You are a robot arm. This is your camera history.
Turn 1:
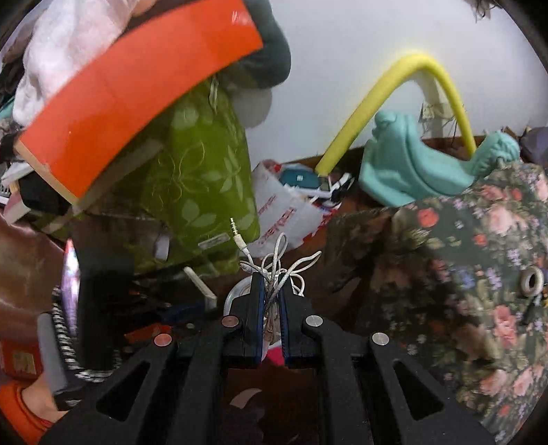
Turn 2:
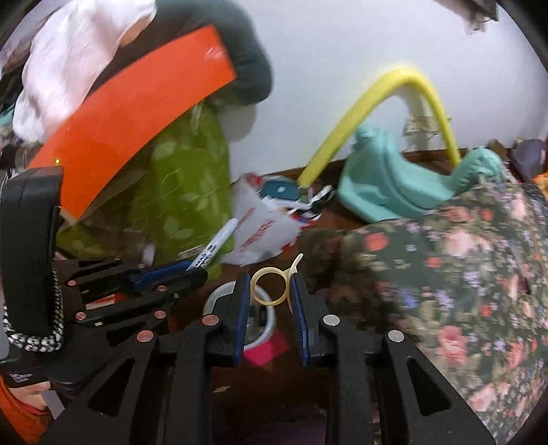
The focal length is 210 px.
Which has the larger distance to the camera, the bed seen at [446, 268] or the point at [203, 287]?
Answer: the point at [203, 287]
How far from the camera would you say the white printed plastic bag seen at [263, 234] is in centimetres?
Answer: ~68.0 cm
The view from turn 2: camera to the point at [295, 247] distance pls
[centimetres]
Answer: ~79.0 cm
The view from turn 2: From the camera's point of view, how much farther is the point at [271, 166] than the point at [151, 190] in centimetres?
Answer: ~60.5 cm
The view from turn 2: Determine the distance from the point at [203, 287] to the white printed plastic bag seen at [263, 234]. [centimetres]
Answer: ~31.9 cm
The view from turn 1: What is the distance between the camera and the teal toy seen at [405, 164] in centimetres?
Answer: ~57.6 cm
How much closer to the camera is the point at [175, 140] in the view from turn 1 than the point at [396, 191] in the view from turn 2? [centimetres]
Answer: 43.4 cm
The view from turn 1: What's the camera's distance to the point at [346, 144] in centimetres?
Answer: ~75.3 cm
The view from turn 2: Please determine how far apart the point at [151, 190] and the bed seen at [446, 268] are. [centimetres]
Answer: ~41.6 cm
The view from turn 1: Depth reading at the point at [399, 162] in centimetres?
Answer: ~58.7 cm
